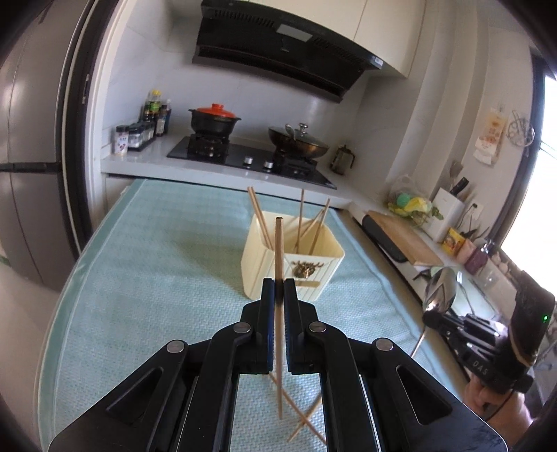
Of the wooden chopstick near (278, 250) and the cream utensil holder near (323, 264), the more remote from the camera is the cream utensil holder.
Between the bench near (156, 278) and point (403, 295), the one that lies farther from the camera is point (403, 295).
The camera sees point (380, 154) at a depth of 103.2 centimeters.
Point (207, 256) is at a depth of 45.3 centimeters.
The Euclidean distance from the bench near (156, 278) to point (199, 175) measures 44.4 centimeters.
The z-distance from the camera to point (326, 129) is 127.0 centimeters.
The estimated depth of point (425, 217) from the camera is 89.9 centimeters.
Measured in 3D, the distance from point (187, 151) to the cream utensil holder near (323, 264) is 75.4 centimeters.
